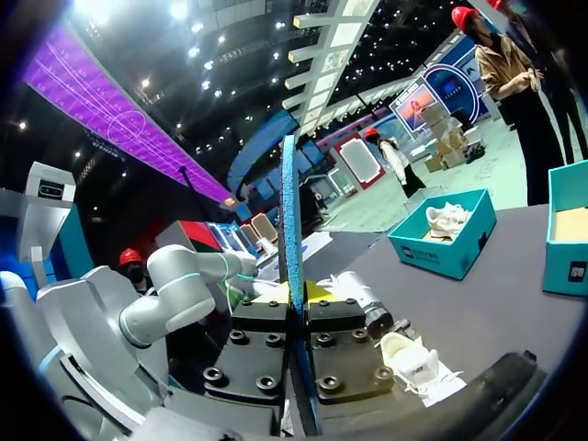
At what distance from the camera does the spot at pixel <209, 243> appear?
5769 millimeters.

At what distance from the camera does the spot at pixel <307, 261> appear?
4971 millimeters.

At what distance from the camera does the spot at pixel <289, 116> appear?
7178 millimeters.

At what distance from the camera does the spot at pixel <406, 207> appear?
2024 millimeters.

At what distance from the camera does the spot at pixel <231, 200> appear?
7698 millimeters.

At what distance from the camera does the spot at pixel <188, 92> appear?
4530 millimeters.

